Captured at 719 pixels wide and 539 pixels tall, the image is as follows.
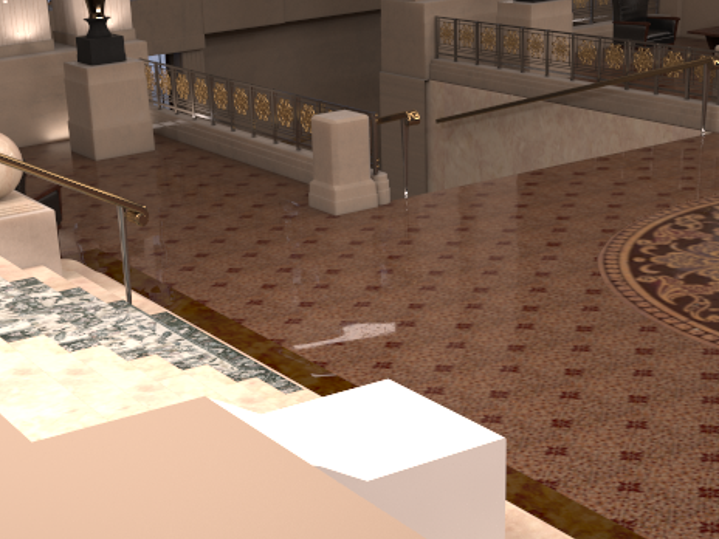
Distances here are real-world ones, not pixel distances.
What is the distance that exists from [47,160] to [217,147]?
1.87m

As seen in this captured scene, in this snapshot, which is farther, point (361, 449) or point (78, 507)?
point (361, 449)

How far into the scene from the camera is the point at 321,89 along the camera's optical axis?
26.3 meters

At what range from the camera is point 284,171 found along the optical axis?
44.6 ft

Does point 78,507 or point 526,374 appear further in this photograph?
point 526,374

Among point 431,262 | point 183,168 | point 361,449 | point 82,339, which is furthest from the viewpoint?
point 183,168

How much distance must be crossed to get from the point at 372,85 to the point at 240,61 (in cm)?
295

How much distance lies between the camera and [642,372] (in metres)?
8.28

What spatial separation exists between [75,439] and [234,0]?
19.7m

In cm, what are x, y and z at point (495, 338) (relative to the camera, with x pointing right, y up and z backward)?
(87, -45, -895)

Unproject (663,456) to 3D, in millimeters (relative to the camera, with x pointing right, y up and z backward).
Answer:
(1577, -974, -7151)

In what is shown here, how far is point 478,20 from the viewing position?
1877 cm

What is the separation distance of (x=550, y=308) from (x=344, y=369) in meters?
1.72

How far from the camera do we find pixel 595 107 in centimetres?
1600

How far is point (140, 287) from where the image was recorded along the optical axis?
33.8ft

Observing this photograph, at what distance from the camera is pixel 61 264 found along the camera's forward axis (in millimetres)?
9463

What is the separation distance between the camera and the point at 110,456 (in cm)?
504

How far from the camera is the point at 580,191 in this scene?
12.5 m

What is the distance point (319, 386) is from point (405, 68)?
11.2 metres

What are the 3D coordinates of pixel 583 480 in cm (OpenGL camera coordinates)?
(113, -107, -690)

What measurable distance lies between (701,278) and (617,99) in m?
6.01

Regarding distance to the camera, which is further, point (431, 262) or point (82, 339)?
point (431, 262)

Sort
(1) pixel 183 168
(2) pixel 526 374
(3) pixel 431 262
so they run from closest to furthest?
1. (2) pixel 526 374
2. (3) pixel 431 262
3. (1) pixel 183 168
